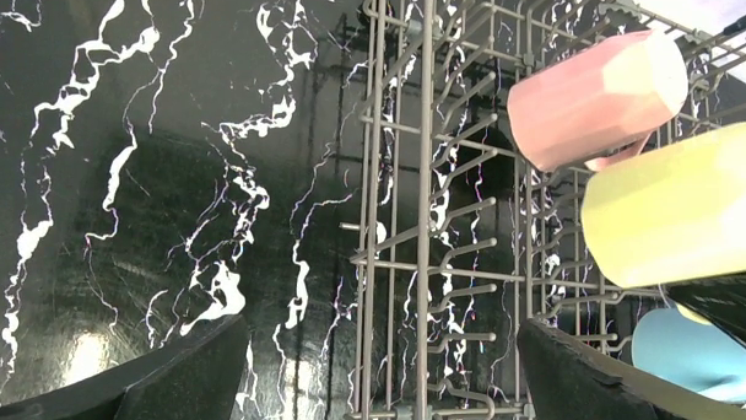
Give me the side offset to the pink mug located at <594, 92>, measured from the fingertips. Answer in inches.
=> Roughly 5.8 inches to the right for the pink mug located at <594, 92>.
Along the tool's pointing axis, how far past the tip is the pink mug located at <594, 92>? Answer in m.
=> Around 0.236 meters to go.
